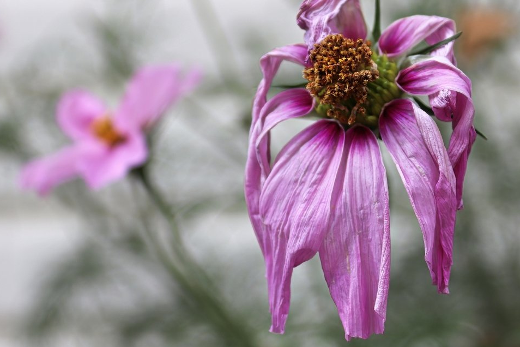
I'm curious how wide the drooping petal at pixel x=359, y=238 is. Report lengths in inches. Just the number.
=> 0.4
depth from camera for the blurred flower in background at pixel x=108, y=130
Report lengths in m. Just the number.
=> 0.253
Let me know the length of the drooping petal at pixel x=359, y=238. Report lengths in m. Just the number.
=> 0.037
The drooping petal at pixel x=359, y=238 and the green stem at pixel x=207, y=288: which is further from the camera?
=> green stem
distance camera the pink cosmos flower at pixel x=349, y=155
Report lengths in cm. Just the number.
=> 17.0
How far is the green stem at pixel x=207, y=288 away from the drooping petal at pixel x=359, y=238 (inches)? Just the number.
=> 4.1
